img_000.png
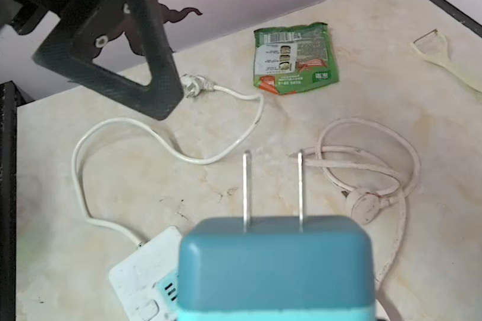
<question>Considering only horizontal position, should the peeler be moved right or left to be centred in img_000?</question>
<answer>left</answer>
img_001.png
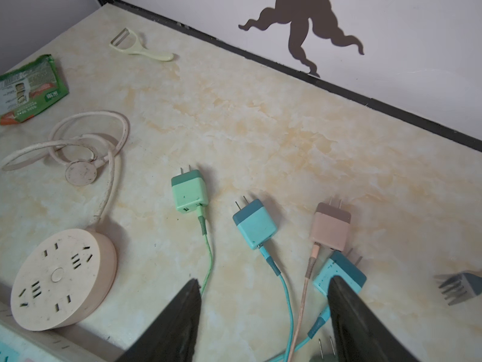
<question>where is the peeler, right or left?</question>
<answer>left</answer>
